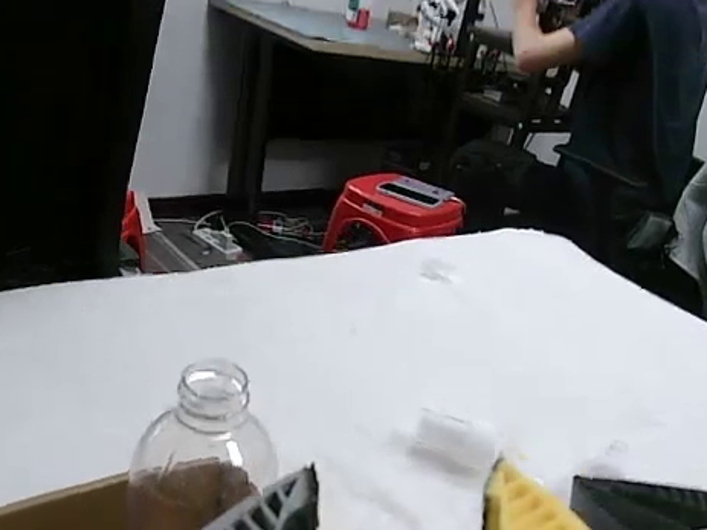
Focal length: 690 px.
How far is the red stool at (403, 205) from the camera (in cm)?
166.7
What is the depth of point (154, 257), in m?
1.885
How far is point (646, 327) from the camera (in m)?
0.533
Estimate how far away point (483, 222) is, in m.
1.788
